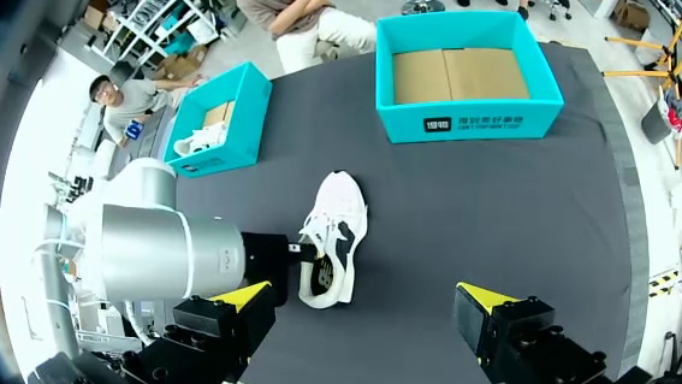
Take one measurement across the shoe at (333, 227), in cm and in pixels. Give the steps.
Real size ≈ 28.1 cm
Edges: (316, 307), (346, 173)
Apparent size = sqrt((346 - 316)^2 + (307 - 173)^2) = 137 px
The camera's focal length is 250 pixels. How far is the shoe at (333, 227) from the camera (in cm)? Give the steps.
Distance from the camera = focal length * real size / apparent size = 250 * 28.1 / 137 = 51.3 cm
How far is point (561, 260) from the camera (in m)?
0.398
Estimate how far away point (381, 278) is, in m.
0.504
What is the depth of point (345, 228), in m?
0.503
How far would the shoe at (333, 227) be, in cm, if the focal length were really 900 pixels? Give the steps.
Distance from the camera = focal length * real size / apparent size = 900 * 28.1 / 137 = 184.6 cm
